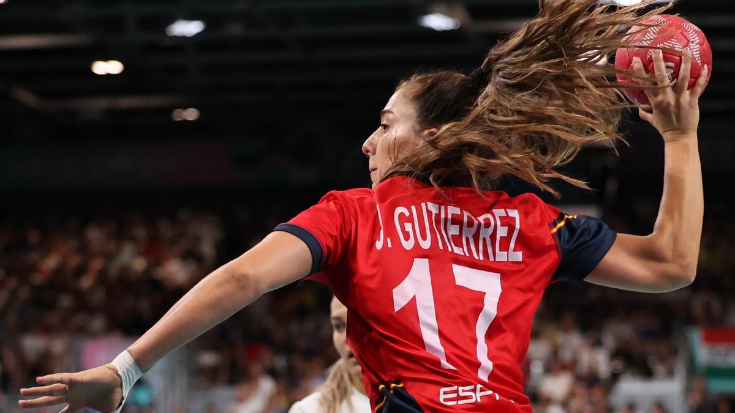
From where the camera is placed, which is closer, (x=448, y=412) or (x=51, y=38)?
(x=448, y=412)

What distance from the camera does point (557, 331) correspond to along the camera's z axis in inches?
494

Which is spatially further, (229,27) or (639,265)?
(229,27)

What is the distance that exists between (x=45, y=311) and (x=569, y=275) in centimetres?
1302

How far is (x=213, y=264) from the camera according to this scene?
1569 cm

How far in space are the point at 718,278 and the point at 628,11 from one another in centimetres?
1219

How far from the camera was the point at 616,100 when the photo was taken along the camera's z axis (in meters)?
2.47

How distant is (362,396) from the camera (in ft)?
13.0

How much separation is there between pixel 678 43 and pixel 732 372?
371 inches

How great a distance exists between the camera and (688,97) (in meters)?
2.55

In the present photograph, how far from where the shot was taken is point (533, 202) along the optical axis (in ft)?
7.88

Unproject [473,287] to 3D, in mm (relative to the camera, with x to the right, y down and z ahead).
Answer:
(254, 193, 2215)

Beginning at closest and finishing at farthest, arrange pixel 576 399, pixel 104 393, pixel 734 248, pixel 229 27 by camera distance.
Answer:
pixel 104 393
pixel 576 399
pixel 229 27
pixel 734 248

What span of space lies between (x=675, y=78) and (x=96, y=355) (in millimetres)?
10677

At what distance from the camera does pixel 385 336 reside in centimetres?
216

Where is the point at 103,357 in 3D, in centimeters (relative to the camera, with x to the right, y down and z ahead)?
(-340, 194, 1195)

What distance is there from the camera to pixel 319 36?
43.0 ft

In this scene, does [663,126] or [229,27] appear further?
[229,27]

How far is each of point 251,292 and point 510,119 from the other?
817 mm

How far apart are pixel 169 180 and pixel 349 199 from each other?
15.8 m

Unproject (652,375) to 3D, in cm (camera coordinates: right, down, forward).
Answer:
(344, 205, 1123)

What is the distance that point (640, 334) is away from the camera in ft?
41.3

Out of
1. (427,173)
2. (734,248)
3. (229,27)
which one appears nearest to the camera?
(427,173)
